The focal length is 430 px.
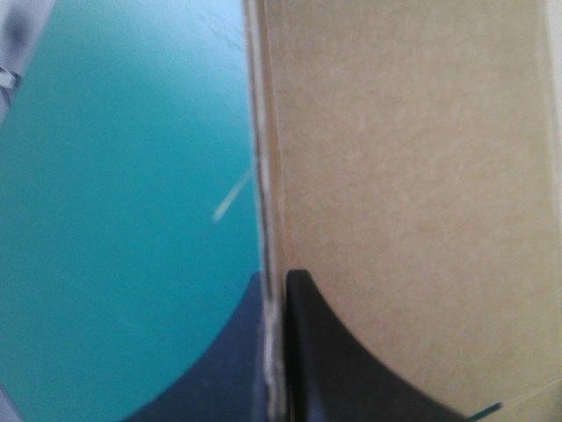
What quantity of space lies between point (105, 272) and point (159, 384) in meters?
0.116

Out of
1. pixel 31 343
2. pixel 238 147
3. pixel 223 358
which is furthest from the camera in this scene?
pixel 31 343

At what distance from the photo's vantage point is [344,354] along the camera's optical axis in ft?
0.251

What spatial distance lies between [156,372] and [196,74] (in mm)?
266

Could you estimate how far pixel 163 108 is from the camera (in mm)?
390

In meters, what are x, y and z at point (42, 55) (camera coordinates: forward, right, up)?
(0.464, -0.248, 0.141)

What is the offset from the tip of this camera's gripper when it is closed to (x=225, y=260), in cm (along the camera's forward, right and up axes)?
(23.9, -4.5, -2.7)

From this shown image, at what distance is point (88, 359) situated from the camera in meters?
0.432

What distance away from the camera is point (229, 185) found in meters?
0.358

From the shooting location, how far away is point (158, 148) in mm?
393

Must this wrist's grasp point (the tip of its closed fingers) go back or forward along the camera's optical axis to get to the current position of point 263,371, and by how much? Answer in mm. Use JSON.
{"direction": "back", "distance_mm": 46}

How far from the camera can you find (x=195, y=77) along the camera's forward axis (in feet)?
1.233

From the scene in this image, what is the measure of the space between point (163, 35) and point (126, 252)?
20.2cm

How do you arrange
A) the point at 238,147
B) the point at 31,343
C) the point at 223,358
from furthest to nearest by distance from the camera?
the point at 31,343
the point at 238,147
the point at 223,358

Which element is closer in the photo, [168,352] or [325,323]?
[325,323]

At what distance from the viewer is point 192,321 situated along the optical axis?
373 mm

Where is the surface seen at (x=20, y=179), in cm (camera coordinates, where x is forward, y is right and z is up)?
(48.1, -28.1, 1.1)

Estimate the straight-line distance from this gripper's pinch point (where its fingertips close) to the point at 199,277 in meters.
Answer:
0.263

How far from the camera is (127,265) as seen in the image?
0.409 metres

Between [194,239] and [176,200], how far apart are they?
0.126 feet

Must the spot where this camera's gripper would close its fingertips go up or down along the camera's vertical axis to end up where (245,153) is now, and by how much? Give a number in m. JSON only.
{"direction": "up", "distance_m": 0.061}

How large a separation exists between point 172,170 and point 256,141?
3.50 inches

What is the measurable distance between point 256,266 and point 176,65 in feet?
0.624

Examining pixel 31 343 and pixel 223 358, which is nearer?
pixel 223 358

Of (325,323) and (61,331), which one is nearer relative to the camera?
(325,323)

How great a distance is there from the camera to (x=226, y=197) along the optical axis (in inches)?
14.15

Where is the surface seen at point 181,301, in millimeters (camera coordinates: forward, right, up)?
(380, -84, -97)
